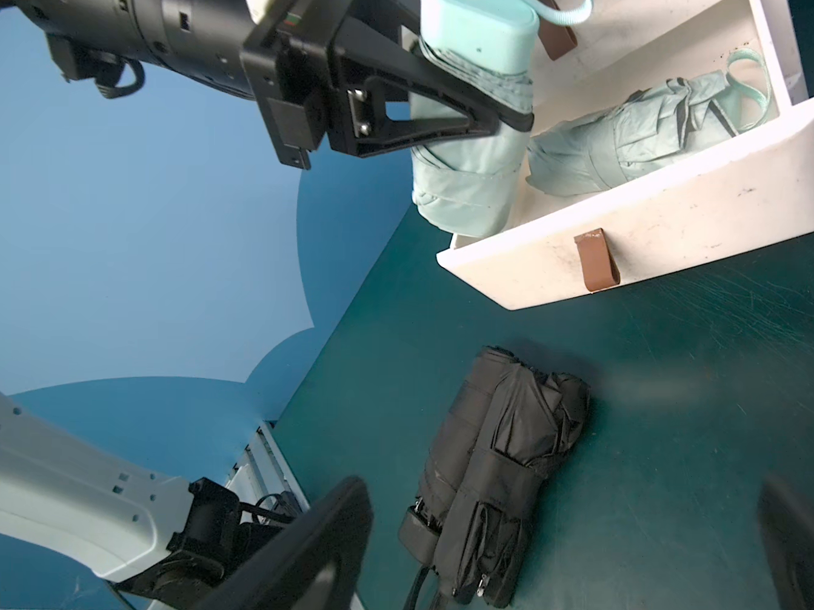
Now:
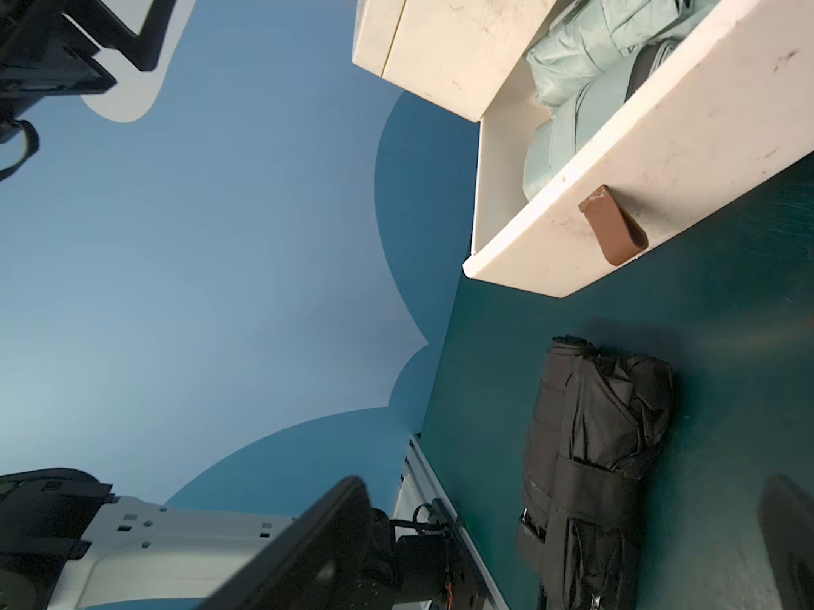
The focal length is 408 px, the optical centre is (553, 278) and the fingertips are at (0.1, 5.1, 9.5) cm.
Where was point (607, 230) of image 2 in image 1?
[592, 262]
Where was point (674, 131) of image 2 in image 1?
[666, 209]
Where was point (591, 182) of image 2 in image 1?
[593, 223]
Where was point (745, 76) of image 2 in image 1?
[722, 192]
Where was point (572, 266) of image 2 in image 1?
[538, 285]
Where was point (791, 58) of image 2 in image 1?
[750, 192]
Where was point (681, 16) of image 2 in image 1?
[679, 151]
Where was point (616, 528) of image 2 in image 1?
[518, 517]
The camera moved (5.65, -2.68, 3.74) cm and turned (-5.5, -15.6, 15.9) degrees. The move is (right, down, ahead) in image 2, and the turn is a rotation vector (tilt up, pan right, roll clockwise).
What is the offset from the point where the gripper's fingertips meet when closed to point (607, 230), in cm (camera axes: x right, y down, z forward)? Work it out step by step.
In image 1: (592, 262)
Lens distortion: small
Without the rotation = (592, 262) rotated by (5.5, 15.6, -15.9) degrees = (697, 193)
Disparity in x = 697 - 607 = 90 px
Pixels from centre = 697 - 553 = 144 px
Depth = (focal length * move right - pixels from centre * move ahead) / disparity = (408 * 5.65 - 144 * 3.74) / 90 = (2305.2 - 538.56) / 90 = 1766.64 / 90 = 19.6 cm
Right of the camera = (x - centre x) * depth / focal length = (607 - 553) * 19.6 / 408 = 2.6 cm
Down from the camera = (y - centre y) * depth / focal length = (230 - 278) * 19.6 / 408 = -2.3 cm
From the fingertips = (right, down, depth) - fingertips = (2.6, -2.3, 19.6) - (0.1, 5.1, 9.5) = (2.5, -7.4, 10.1) cm
Between the fingers? no
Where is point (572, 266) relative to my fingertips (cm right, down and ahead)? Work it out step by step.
In image 1: (538, 285)
Lens distortion: small
Without the rotation = (538, 285) rotated by (5.5, 15.6, -15.9) degrees = (647, 234)
Disparity in x = 647 - 572 = 75 px
Pixels from centre = 647 - 553 = 94 px
Depth = (focal length * move right - pixels from centre * move ahead) / disparity = (408 * 5.65 - 94 * 3.74) / 75 = (2305.2 - 351.56) / 75 = 1953.64 / 75 = 26.0 cm
Right of the camera = (x - centre x) * depth / focal length = (572 - 553) * 26.0 / 408 = 1.2 cm
Down from the camera = (y - centre y) * depth / focal length = (266 - 278) * 26.0 / 408 = -0.8 cm
From the fingertips = (right, down, depth) - fingertips = (1.2, -0.8, 26.0) - (0.1, 5.1, 9.5) = (1.1, -5.9, 16.5) cm
Between the fingers? no
